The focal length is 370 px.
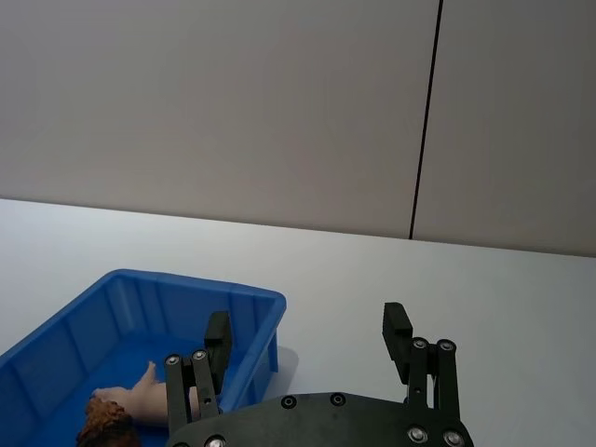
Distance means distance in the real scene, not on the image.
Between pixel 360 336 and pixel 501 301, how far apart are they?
174 millimetres

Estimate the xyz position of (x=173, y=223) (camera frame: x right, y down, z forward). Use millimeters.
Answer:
(-199, 0, 596)

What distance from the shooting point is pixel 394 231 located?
55.2cm

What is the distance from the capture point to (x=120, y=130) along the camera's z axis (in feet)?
1.933

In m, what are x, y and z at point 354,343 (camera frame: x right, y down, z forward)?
(0.058, 0.118, 0.363)

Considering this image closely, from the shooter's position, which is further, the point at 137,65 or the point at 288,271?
the point at 137,65

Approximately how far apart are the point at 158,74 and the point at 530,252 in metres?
0.585

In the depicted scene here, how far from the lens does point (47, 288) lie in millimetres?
451

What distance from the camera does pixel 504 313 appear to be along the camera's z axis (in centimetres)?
39.4

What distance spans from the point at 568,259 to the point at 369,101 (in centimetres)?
33.5

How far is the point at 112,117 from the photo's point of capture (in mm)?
582

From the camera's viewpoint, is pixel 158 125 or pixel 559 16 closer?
pixel 559 16

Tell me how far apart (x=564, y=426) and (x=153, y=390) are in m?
0.317

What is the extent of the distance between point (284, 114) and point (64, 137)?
1.275ft

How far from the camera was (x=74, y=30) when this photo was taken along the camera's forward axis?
21.02 inches

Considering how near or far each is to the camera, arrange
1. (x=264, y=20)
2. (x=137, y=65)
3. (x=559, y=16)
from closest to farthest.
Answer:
1. (x=559, y=16)
2. (x=264, y=20)
3. (x=137, y=65)

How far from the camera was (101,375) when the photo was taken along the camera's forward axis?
325mm

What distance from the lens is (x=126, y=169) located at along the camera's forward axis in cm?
61.8

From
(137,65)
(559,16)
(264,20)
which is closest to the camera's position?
(559,16)

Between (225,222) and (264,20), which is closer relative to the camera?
(264,20)

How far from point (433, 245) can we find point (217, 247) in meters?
0.310

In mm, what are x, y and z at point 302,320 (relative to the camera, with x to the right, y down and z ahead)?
(6, 104, 393)

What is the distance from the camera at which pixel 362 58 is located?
46.1 centimetres
